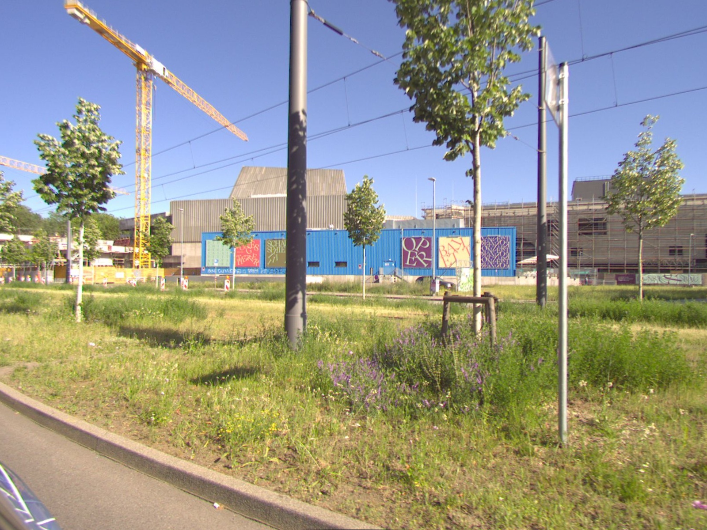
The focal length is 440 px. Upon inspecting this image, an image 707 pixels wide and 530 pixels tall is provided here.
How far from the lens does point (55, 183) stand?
11.9m

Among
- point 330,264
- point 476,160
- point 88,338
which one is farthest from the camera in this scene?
point 330,264

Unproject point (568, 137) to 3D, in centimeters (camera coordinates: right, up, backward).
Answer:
(165, 95, -337)

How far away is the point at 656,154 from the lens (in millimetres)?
13649

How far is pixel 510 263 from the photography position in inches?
2366

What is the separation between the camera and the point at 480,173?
5317 millimetres

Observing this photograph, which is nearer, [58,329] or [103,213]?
[58,329]

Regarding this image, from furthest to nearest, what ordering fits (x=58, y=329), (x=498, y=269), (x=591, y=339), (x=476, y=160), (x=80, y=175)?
1. (x=498, y=269)
2. (x=80, y=175)
3. (x=58, y=329)
4. (x=476, y=160)
5. (x=591, y=339)

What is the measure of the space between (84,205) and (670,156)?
57.0 ft

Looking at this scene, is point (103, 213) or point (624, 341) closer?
point (624, 341)

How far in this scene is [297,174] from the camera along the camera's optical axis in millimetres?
7209

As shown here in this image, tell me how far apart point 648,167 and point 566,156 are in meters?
13.0

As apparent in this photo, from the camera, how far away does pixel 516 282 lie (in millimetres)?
59804

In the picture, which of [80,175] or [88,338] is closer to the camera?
[88,338]

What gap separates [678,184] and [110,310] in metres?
17.7

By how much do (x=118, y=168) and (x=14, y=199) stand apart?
34.7 ft

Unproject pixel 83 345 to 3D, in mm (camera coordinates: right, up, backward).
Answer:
(-5340, -1547, -8822)

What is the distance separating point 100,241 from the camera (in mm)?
41115

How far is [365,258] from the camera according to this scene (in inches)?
2574

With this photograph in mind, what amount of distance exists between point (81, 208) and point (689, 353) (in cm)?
1359

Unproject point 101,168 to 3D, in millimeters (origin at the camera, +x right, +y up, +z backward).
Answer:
(-7047, 2621, -12434)

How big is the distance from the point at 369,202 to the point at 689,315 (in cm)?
1321

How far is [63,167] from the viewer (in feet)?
38.3
